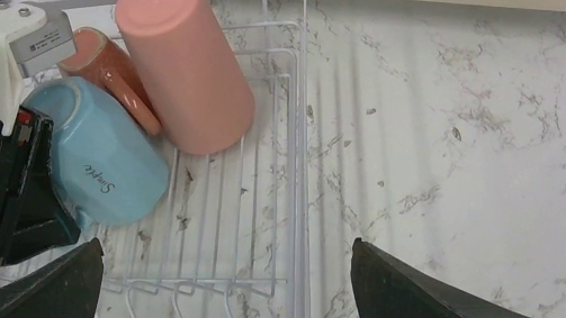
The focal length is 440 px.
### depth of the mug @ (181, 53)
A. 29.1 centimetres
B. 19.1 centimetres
A

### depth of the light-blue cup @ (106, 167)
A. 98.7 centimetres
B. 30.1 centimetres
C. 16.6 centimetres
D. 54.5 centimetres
B

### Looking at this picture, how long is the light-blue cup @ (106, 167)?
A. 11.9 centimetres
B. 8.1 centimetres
A

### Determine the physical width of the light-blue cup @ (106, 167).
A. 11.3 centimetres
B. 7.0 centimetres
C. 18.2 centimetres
B

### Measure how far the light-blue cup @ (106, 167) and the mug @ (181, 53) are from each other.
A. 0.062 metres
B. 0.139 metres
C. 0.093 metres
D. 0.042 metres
C

